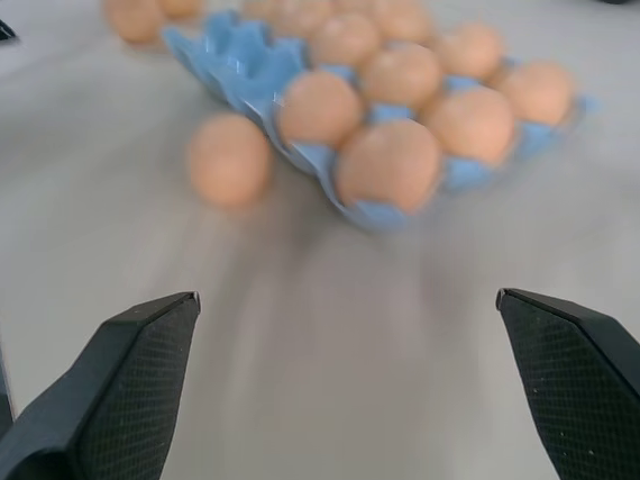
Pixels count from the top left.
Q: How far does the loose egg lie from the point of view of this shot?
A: 8 inches
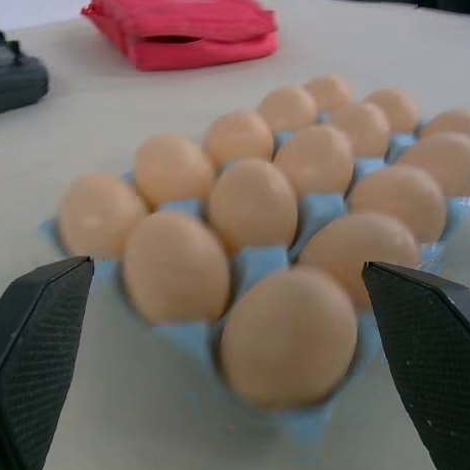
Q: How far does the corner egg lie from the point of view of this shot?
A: 4 inches
